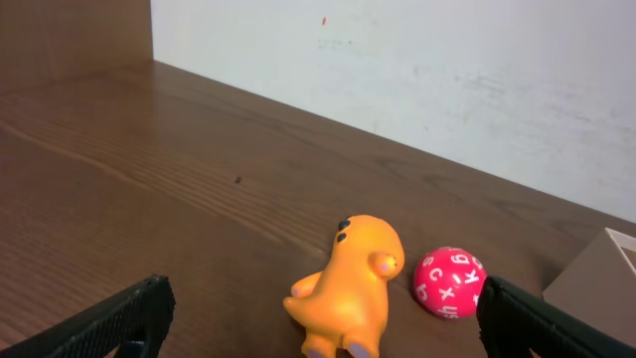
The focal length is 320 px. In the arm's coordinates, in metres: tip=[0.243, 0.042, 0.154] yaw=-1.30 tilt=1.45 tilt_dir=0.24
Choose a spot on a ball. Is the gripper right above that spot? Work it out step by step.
Ball: pixel (451, 274)
Going straight down, the gripper lands: below the image
Gap right in the image ~ 0.146 m
Gap up in the image ~ 0.129 m
Image right, in the arm's axes = (cos(yaw), sin(yaw)) = (cos(-1.30), sin(-1.30)) = (0.267, -0.964)
Image up, in the arm's axes = (-sin(yaw), cos(yaw)) = (0.964, 0.267)
Move = gap right * image right + gap up * image up = 0.146 * (0.267, -0.964) + 0.129 * (0.964, 0.267) = (0.163, -0.106) m
Target = tip + move = (0.243, 0.042) + (0.163, -0.106) = (0.406, -0.064) m
Distance to move = sqrt(0.163**2 + (-0.106)**2) = 0.194 m
Lined up (within 0.02 m)? 0.194 >= 0.02, so no
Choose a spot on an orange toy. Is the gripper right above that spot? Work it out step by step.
Orange toy: pixel (339, 302)
Going straight down, the gripper lands: below the image
Gap right in the image ~ 0.039 m
Gap up in the image ~ 0.077 m
Image right, in the arm's axes = (cos(yaw), sin(yaw)) = (cos(-1.30), sin(-1.30)) = (0.267, -0.964)
Image up, in the arm's axes = (-sin(yaw), cos(yaw)) = (0.964, 0.267)
Move = gap right * image right + gap up * image up = 0.039 * (0.267, -0.964) + 0.077 * (0.964, 0.267) = (0.085, -0.017) m
Target = tip + move = (0.243, 0.042) + (0.085, -0.017) = (0.328, 0.025) m
Distance to move = sqrt(0.085**2 + (-0.017)**2) = 0.087 m
Lined up (within 0.02 m)? 0.087 >= 0.02, so no
